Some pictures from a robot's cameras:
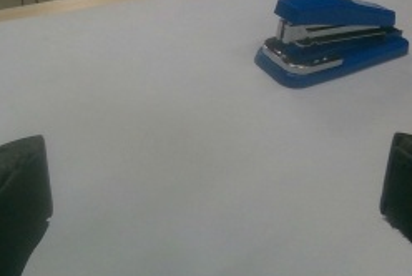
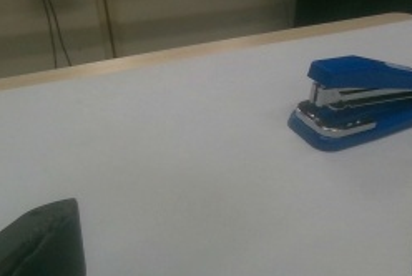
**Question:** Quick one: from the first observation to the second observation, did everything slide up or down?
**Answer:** down

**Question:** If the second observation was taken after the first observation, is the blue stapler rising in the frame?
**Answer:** no

